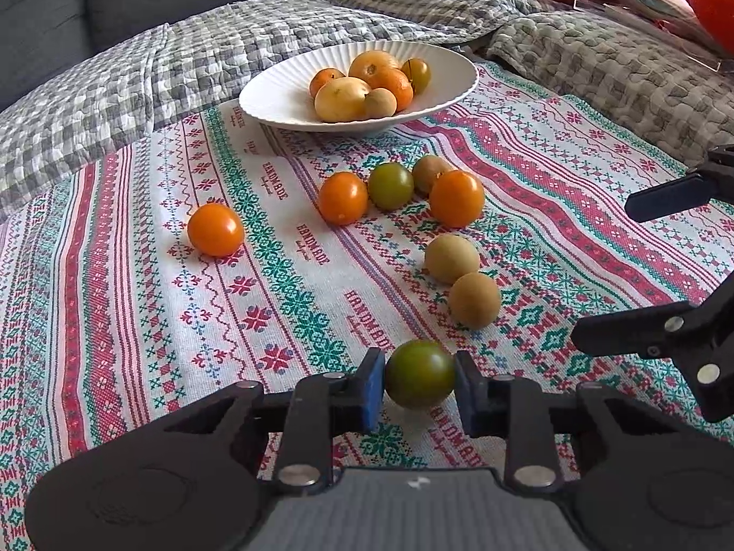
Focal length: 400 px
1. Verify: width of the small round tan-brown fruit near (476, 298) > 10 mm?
Yes
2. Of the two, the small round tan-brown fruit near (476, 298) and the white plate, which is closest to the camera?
The closer one is the small round tan-brown fruit.
